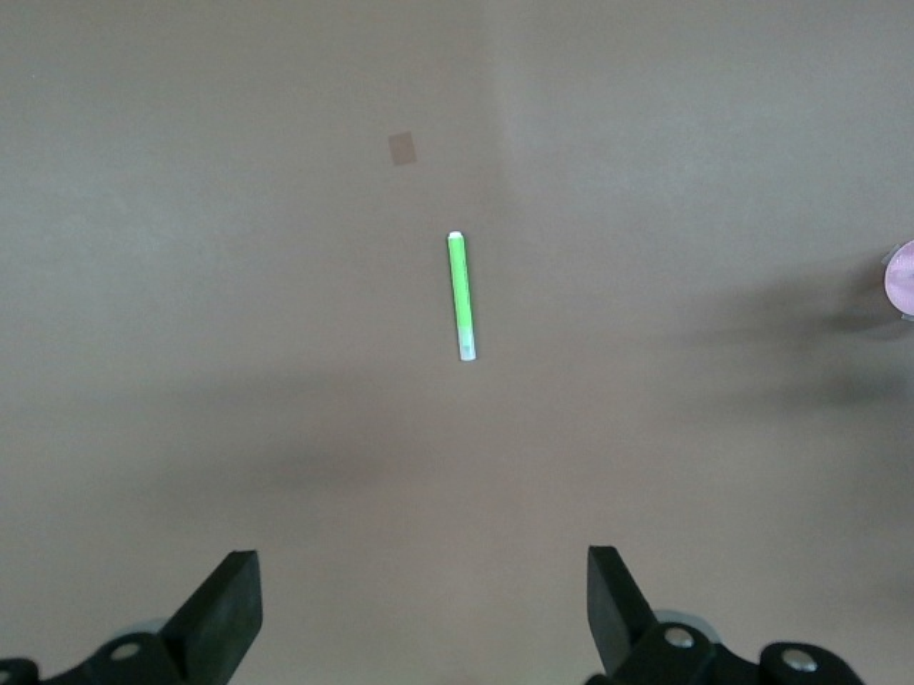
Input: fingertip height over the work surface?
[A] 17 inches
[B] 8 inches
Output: A
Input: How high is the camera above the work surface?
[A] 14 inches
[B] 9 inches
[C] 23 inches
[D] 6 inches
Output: C
